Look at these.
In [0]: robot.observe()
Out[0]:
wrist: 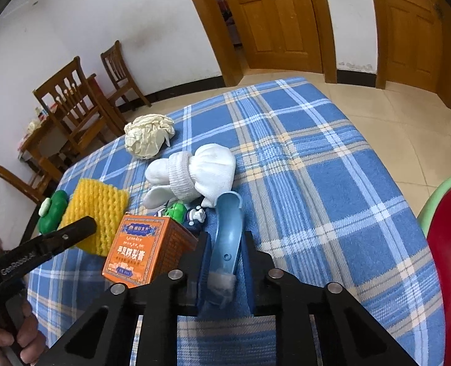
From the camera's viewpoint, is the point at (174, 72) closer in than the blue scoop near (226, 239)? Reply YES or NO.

NO

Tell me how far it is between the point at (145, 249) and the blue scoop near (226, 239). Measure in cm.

5.3

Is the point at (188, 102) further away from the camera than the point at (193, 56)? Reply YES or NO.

YES

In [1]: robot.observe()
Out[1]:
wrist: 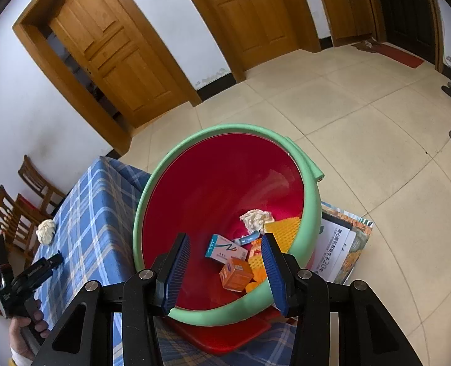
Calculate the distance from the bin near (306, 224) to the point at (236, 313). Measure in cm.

8.5

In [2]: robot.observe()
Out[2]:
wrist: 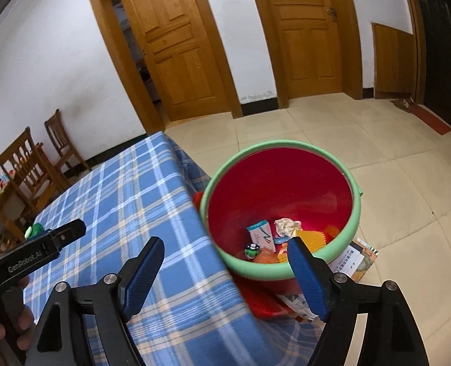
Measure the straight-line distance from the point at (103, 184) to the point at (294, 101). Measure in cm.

187.0

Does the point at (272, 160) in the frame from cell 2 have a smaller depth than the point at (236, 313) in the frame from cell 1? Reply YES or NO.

NO

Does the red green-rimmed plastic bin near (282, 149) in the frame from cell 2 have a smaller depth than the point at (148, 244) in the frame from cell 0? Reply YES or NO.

NO

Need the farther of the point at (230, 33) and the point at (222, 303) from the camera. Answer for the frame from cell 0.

point at (230, 33)

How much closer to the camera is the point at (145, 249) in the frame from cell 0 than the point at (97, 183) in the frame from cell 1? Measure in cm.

22.0

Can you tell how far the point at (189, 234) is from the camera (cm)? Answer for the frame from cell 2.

21.4

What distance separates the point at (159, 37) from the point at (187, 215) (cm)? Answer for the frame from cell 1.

148.5

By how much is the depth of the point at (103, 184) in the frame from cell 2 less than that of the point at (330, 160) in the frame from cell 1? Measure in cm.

36.5

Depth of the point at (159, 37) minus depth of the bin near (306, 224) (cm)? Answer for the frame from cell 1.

96.8

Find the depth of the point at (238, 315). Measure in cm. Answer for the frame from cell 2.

13.3

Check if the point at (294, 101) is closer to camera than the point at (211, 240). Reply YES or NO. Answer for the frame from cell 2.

NO

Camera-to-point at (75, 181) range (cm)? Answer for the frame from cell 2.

191.5

